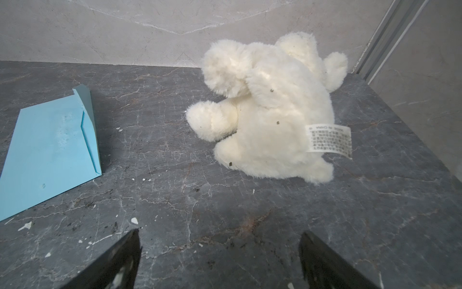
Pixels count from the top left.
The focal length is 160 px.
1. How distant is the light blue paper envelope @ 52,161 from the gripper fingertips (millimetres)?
approx. 260 mm
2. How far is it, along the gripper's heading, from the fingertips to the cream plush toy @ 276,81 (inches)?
approx. 3.1 in
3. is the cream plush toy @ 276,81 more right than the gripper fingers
yes
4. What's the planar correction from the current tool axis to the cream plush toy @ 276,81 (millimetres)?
right by 48 mm / up by 71 mm
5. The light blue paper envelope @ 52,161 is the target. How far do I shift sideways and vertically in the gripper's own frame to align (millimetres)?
left by 225 mm / down by 30 mm
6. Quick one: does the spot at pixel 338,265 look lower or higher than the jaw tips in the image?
lower
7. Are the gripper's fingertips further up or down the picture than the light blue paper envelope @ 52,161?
down
